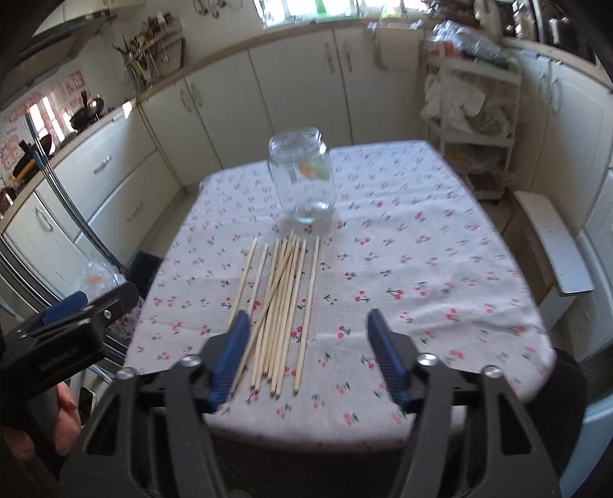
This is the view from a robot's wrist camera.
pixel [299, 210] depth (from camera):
33 cm.
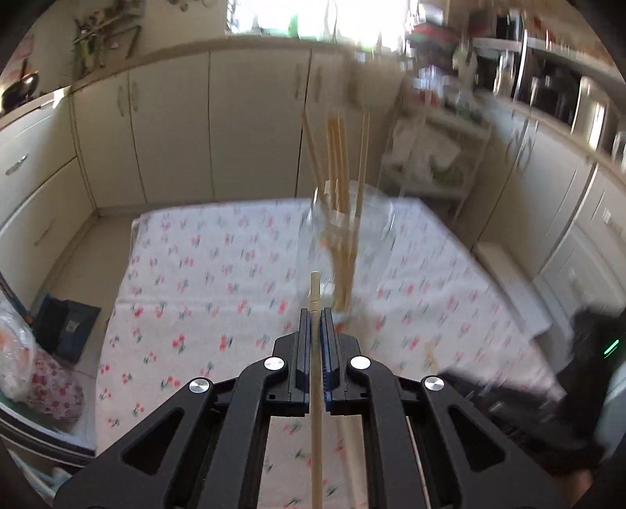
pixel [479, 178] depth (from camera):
81 cm.
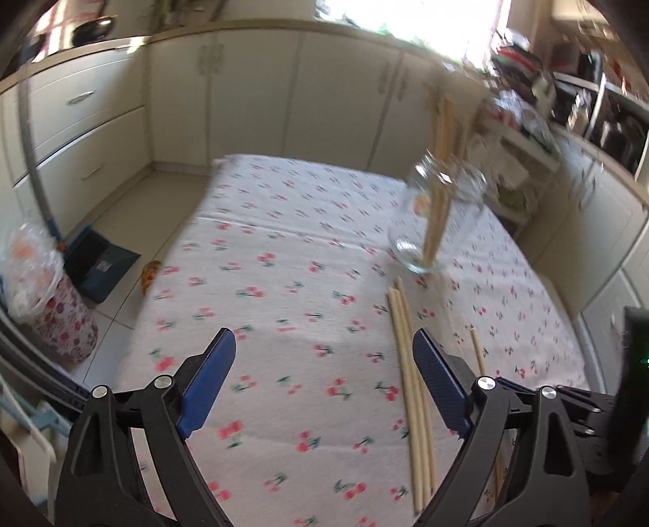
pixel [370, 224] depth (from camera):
31 cm.
